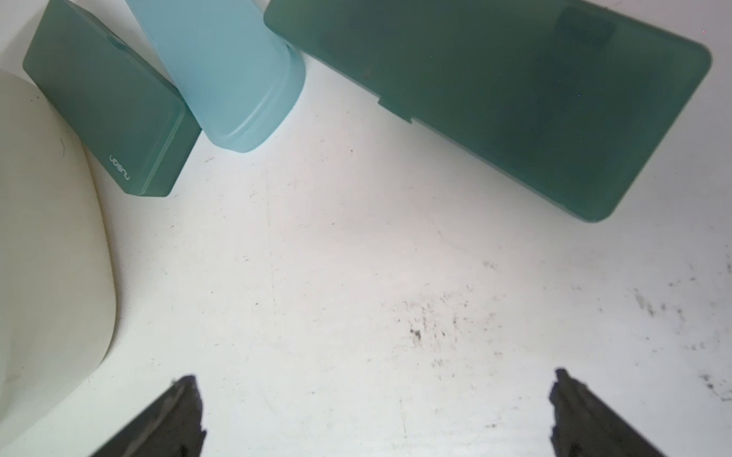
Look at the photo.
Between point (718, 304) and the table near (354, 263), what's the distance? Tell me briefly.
About 15.0 cm apart.
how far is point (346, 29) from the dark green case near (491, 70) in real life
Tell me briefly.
It's about 7.5 cm.
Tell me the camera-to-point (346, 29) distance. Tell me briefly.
17.2 cm, roughly.
